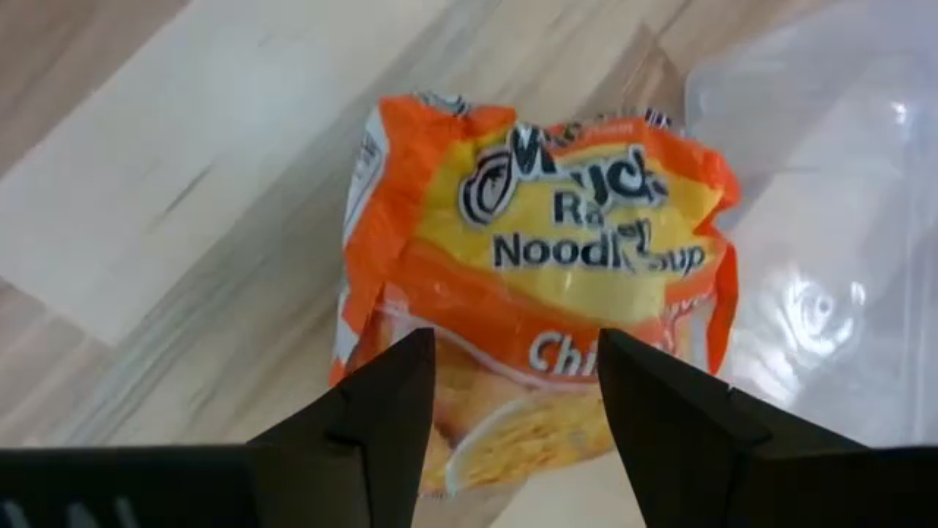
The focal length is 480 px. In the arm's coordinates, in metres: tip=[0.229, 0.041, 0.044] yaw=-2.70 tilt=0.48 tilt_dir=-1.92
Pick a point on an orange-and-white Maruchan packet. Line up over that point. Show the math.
Orange-and-white Maruchan packet: pixel (532, 236)
Spot straight below the gripper: (517, 351)
Offset right in the picture ≈ 0.001 m
Offset up in the picture ≈ 0.026 m
Picture right, in the arm's axes = (cos(yaw), sin(yaw)) = (cos(-2.70), sin(-2.70)) = (-0.904, -0.427)
Picture up, in the arm's axes = (-sin(yaw), cos(yaw)) = (0.427, -0.904)
Move = offset right × picture right + offset up × picture up = 0.001 × (-0.904, -0.427) + 0.026 × (0.427, -0.904) = (0.010, -0.024) m
Goal = tip + move = (0.229, 0.041) + (0.010, -0.024) = (0.239, 0.017) m
Distance to move = √(0.010² + (-0.024)²) = 0.026 m
Lined up already (within 0.02 m)? 0.026 ≥ 0.02, so no
